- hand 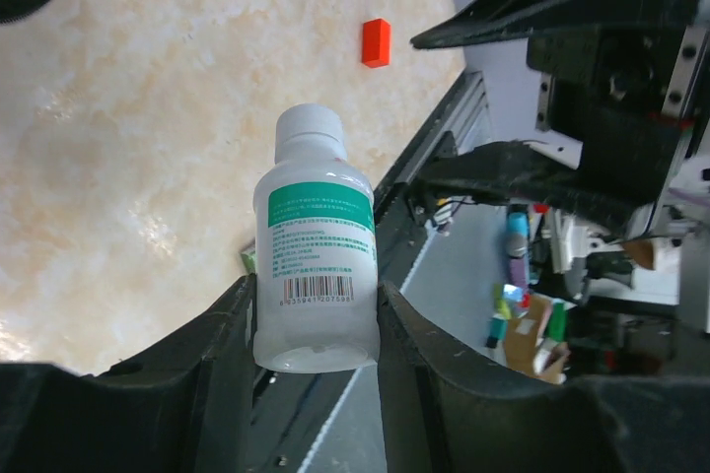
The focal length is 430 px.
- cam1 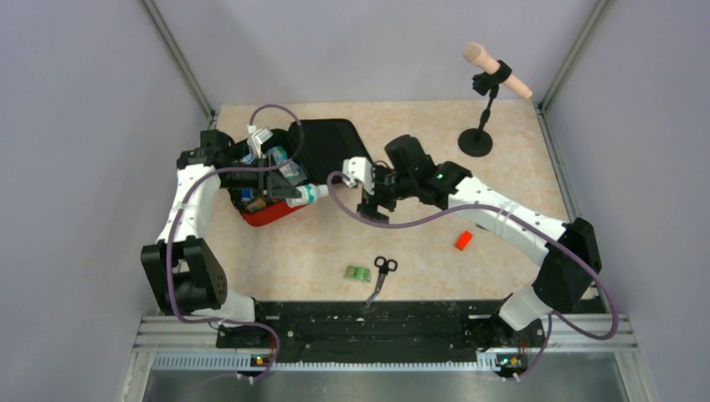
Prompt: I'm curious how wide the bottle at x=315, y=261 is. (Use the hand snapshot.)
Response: 41 mm

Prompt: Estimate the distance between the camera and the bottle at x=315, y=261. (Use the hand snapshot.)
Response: 130 mm

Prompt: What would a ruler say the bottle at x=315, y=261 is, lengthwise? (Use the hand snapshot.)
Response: 103 mm

